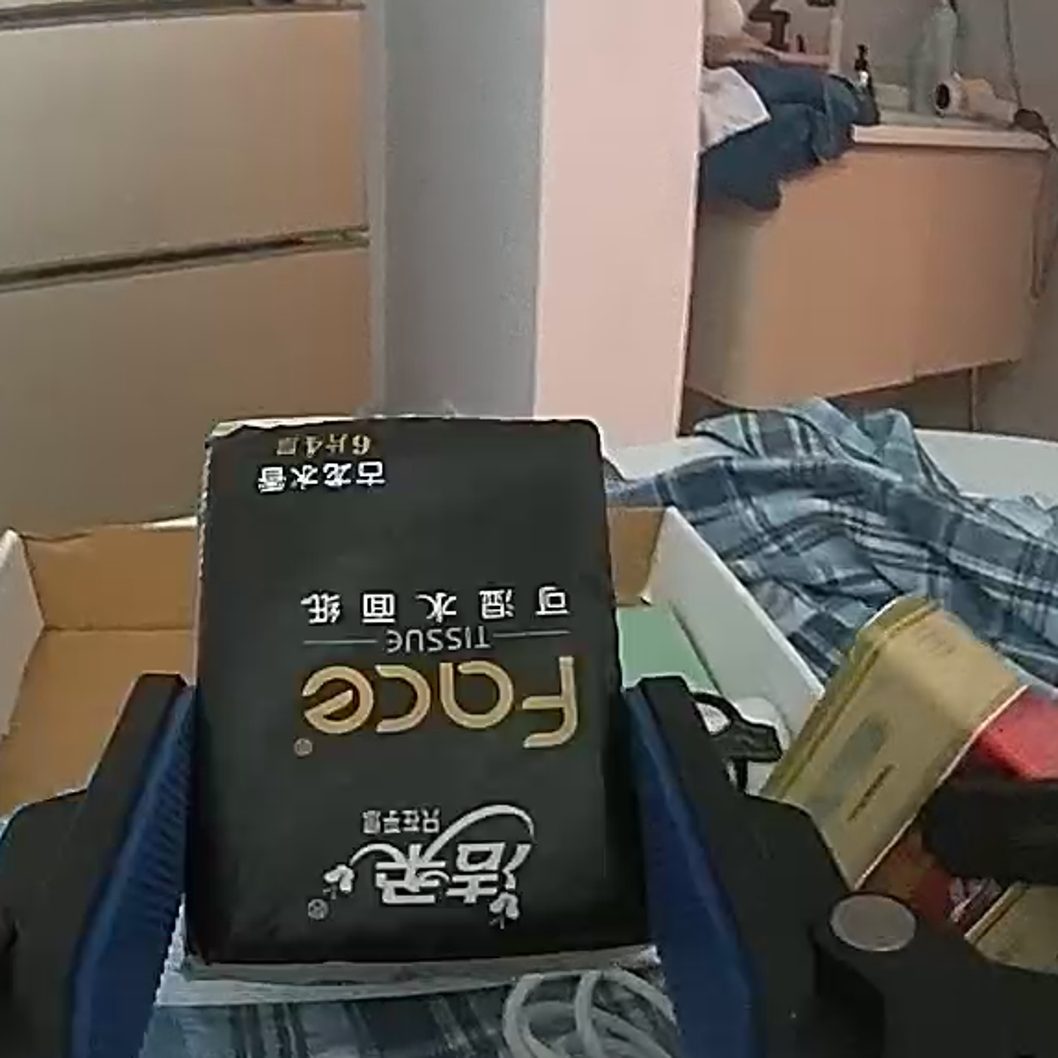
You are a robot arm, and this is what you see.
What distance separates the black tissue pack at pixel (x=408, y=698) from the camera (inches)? About 4.4 in
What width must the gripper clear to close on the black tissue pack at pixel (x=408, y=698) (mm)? About 44 mm
